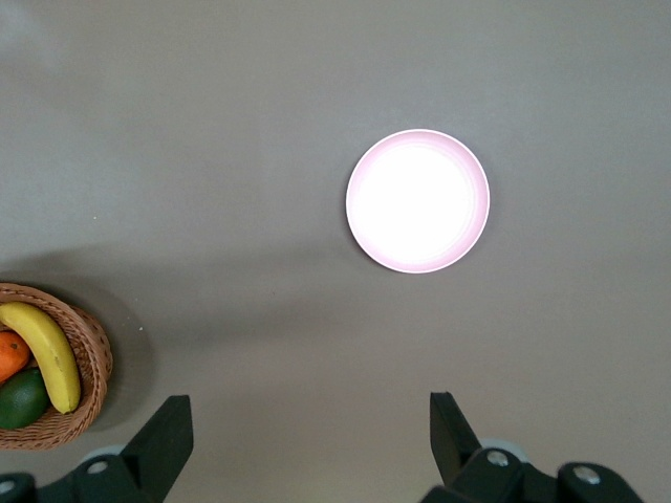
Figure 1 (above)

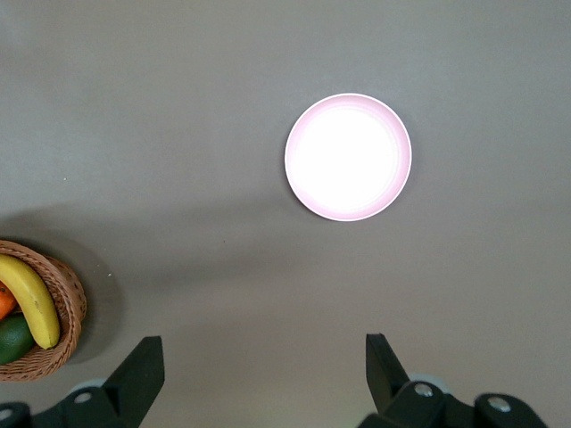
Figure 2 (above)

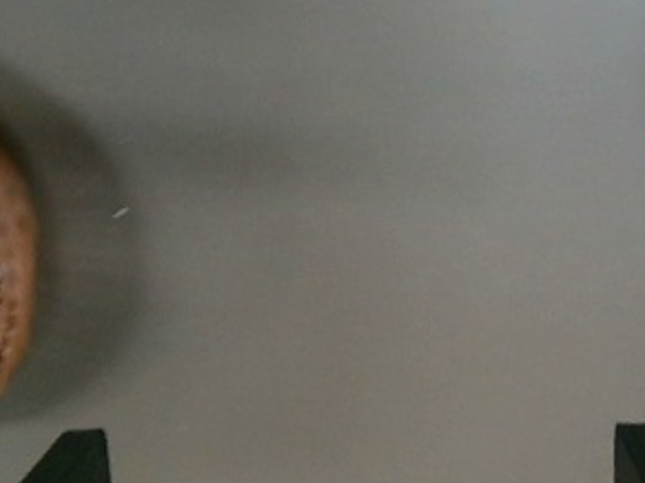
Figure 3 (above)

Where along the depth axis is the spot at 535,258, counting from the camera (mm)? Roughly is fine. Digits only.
510

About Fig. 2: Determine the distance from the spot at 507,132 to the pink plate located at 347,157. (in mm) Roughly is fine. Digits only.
260

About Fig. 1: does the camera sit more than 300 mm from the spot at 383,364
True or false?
true

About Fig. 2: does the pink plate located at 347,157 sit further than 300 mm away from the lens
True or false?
true

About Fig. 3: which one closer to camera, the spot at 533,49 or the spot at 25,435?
spot at 533,49

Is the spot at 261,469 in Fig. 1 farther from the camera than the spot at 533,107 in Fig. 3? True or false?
true

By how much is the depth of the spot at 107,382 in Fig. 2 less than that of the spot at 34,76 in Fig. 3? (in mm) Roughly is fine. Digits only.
396

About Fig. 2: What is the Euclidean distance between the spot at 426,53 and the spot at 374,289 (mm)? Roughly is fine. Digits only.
393

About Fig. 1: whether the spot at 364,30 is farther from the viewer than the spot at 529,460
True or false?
false

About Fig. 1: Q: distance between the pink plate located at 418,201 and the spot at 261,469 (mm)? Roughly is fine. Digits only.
490

